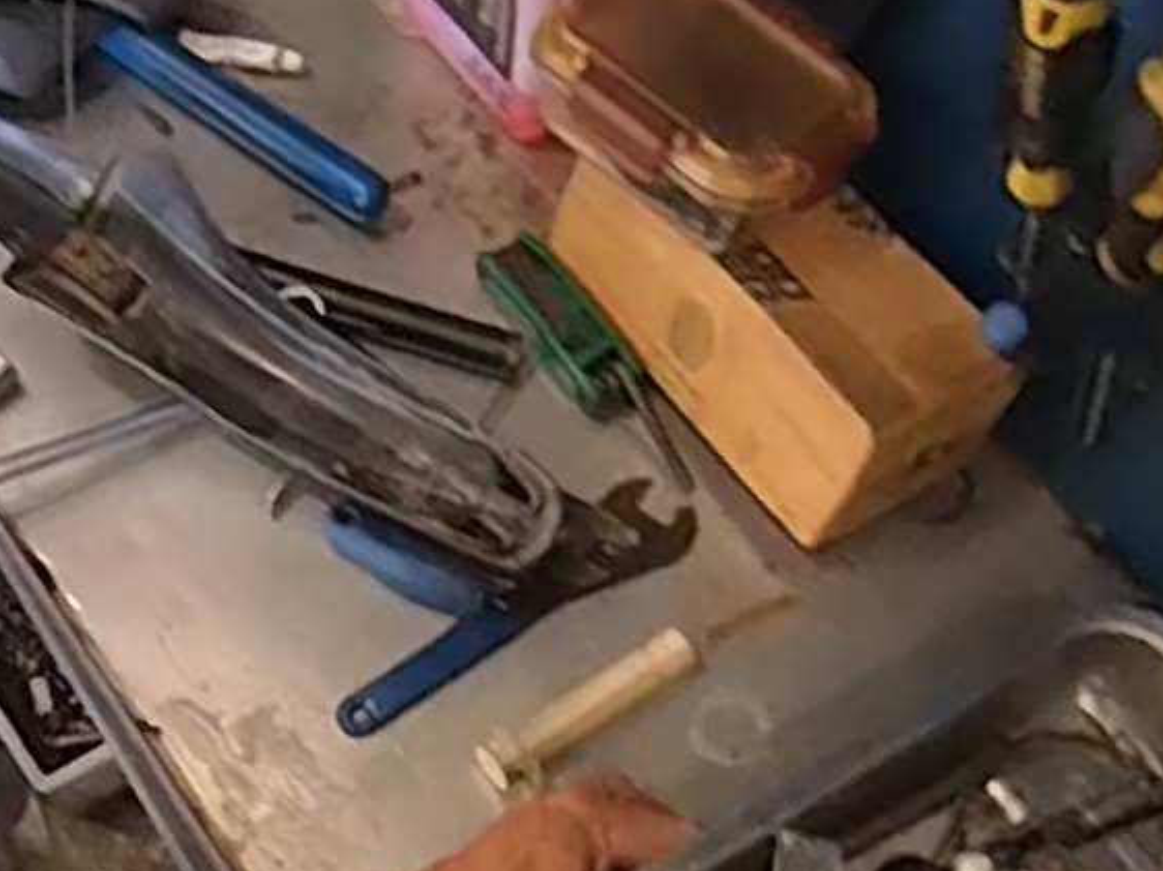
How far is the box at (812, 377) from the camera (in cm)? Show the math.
Edge pixels: (579, 159), (893, 512)
Real size across the view ~ 22.5 cm
Size in the image = sqrt((893 - 579)**2 + (512 - 159)**2) = 472 px
Focal length ~ 1450 px
Distance from the camera = focal length * real size / size in the image = 1450 * 22.5 / 472 = 69.1 cm
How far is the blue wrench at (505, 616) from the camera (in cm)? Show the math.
Edge pixels: (336, 716), (694, 509)
Real size across the view ~ 19.3 cm
Size in the image = sqrt((694 - 336)**2 + (716 - 509)**2) = 414 px
Distance from the camera = focal length * real size / size in the image = 1450 * 19.3 / 414 = 67.6 cm
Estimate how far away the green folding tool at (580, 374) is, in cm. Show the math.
Edge pixels: (489, 249), (695, 489)
Real size across the view ~ 15.7 cm
Size in the image = sqrt((695 - 489)**2 + (489 - 249)**2) = 316 px
Distance from the camera = focal length * real size / size in the image = 1450 * 15.7 / 316 = 72.0 cm
